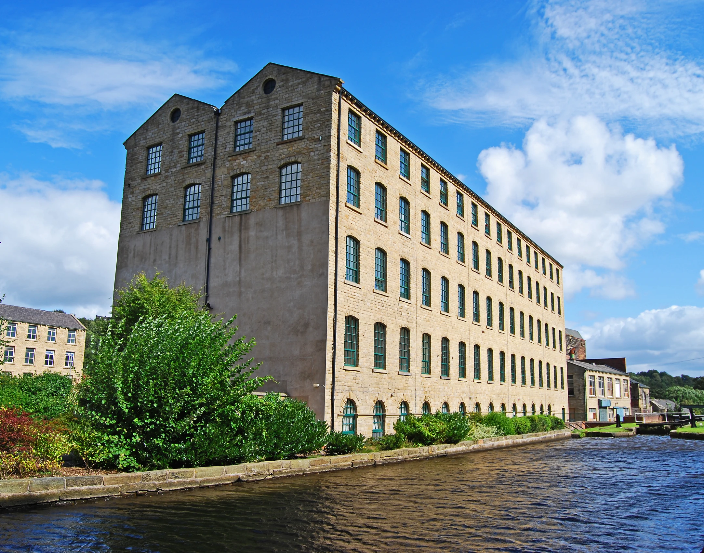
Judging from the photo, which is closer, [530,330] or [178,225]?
[178,225]

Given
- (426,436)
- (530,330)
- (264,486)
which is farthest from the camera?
(530,330)

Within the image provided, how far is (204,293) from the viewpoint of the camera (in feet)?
80.4

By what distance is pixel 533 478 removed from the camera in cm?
1538

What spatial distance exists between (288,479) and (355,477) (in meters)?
1.65

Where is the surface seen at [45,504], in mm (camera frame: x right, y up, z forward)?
(-5180, -3852, 10023)

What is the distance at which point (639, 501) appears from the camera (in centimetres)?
1230

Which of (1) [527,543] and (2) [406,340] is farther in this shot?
(2) [406,340]

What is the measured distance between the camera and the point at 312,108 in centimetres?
2334

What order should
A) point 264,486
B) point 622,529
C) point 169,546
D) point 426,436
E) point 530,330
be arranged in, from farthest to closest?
1. point 530,330
2. point 426,436
3. point 264,486
4. point 622,529
5. point 169,546

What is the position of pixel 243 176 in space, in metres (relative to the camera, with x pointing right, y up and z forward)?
(-4.52, 4.17, 24.80)

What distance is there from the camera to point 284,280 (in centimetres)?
2261

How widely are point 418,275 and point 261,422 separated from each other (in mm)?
14712

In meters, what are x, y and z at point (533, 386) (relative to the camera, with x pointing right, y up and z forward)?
(13.06, -7.95, 42.84)

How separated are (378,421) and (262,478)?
33.7ft

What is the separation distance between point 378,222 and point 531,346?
23.1 metres

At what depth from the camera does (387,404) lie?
2406cm

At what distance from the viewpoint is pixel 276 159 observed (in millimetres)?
23844

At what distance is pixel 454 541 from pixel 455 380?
74.7 feet

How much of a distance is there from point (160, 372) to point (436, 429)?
465 inches

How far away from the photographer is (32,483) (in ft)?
32.8

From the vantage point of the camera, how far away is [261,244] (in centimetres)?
2353
